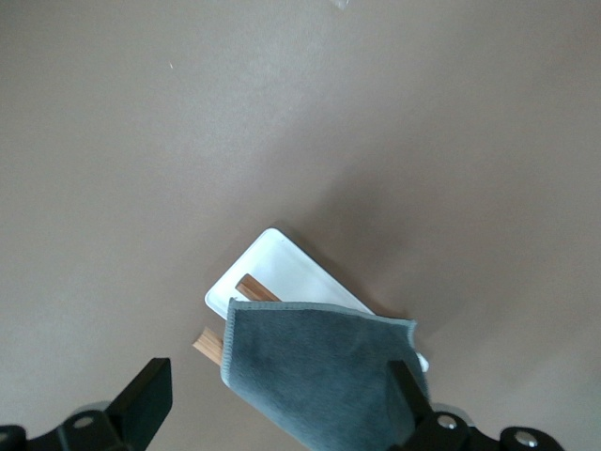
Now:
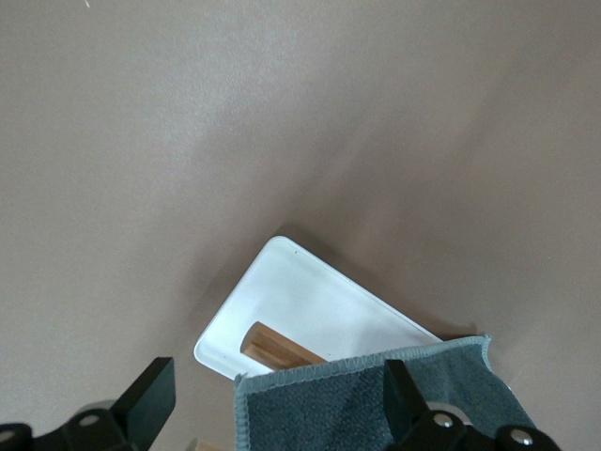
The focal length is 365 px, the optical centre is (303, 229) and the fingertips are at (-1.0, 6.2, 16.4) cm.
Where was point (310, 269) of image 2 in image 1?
[291, 253]
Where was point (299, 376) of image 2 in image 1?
[266, 306]
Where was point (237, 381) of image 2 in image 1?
[231, 302]
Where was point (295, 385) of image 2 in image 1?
[262, 310]
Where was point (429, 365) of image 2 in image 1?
[350, 319]
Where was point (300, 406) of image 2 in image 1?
[263, 322]
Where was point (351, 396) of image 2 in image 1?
[294, 322]
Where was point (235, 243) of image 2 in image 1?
[242, 229]
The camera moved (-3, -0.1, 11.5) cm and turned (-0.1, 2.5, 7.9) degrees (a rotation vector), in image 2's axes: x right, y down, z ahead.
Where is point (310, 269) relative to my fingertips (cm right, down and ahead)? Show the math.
Match in image 1: (291, 253)
Lens distortion: small
Without the rotation = (291, 253) rotated by (0.1, -2.5, -7.9) degrees = (278, 255)
Shift in x = 278 - 310 = -32 px
Pixels from centre = 278 - 303 = -25 px
Depth = (focal length × move right - pixels from centre × move ahead) / shift = (365 × (-3) - (-25) × 11.5) / (-32) = (-1095 - (-287.5)) / (-32) = -807.5 / (-32) = 25.2 cm
Right of the camera = (x - centre x) × depth / focal length = (310 - 303) × 25.2 / 365 = 0.5 cm
Down from the camera = (y - centre y) × depth / focal length = (269 - 229) × 25.2 / 365 = 2.8 cm
From the fingertips = (right, down, depth) - fingertips = (0.5, 2.8, 25.2) - (-1.0, 6.2, 16.4) = (1.5, -3.4, 8.8) cm
Between the fingers? no
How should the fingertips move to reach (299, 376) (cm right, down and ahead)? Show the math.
Match in image 1: (266, 306)
Lens distortion: small
Without the rotation = (266, 306) rotated by (0.1, -2.5, -7.9) degrees = (261, 311)
Shift in y = 311 - 376 = -65 px
Pixels from centre = 311 - 229 = 82 px
Depth = (focal length × move down - pixels from centre × move ahead) / shift = (365 × (-0.1) - 82 × 11.5) / (-65) = (-36.5 - 943) / (-65) = -979.5 / (-65) = 15.1 cm
Right of the camera = (x - centre x) × depth / focal length = (299 - 303) × 15.1 / 365 = -0.2 cm
Down from the camera = (y - centre y) × depth / focal length = (376 - 229) × 15.1 / 365 = 6.1 cm
From the fingertips = (right, down, depth) - fingertips = (-0.2, 6.1, 15.1) - (-1.0, 6.2, 16.4) = (0.8, -0.1, -1.3) cm
Between the fingers? yes
